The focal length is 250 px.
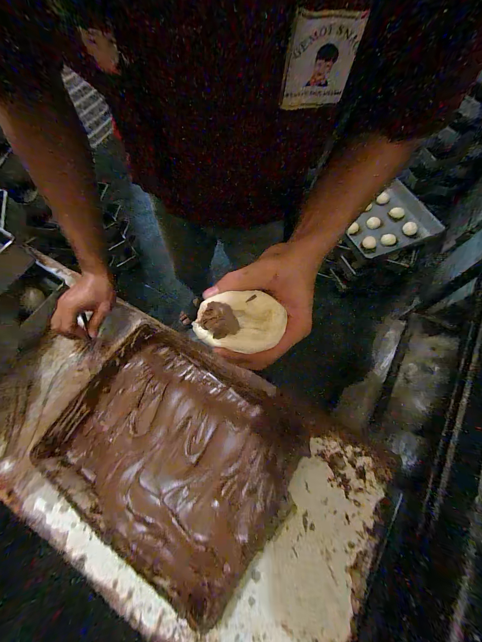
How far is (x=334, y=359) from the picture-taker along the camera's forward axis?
1.554ft

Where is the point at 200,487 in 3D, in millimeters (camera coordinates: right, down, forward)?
(-63, 256, 383)

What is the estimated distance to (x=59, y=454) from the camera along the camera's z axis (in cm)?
42.4

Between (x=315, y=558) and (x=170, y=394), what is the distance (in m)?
0.337

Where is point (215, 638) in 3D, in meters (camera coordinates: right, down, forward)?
(-0.034, 0.431, 0.338)

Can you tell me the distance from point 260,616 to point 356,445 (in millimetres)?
274

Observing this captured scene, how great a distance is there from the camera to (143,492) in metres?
0.387

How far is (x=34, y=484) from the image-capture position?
430mm

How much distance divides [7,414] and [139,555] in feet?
1.210

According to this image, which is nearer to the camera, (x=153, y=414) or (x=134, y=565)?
(x=134, y=565)

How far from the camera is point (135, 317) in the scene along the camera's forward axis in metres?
0.506

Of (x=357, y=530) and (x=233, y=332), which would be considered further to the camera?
(x=357, y=530)

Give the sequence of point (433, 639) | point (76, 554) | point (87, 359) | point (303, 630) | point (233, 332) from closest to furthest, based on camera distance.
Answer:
point (233, 332) → point (433, 639) → point (303, 630) → point (76, 554) → point (87, 359)

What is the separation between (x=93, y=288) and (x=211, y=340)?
356 millimetres

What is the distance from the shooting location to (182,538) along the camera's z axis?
0.352 metres

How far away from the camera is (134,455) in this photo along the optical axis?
0.413 m

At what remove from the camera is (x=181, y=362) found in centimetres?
50.1

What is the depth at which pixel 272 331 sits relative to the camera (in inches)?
8.25

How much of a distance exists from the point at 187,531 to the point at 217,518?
46mm

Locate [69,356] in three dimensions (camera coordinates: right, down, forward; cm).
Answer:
(-35.6, 7.3, 51.6)

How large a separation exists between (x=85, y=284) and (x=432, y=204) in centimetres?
51.5

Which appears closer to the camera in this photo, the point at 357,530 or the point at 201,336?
the point at 201,336

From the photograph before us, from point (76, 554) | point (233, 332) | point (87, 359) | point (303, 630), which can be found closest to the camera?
point (233, 332)
